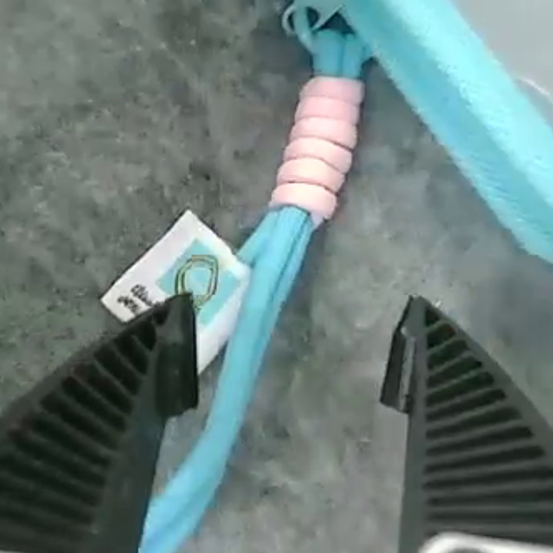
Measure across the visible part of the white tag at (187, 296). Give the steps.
Real size ≈ 2.7 cm
Edge pixels: (145, 254), (228, 337)
Size in pixels = sqrt((228 - 145)^2 + (337 - 254)^2) = 117 px
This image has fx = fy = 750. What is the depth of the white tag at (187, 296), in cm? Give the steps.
Depth = focal length * real size / size in pixels = 750 * 2.7 / 117 = 17.3 cm
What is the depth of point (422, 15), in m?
0.142
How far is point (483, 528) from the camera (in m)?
0.083
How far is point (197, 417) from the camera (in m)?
0.175
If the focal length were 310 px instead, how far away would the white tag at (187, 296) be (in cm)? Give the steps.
Depth = focal length * real size / size in pixels = 310 * 2.7 / 117 = 7.2 cm
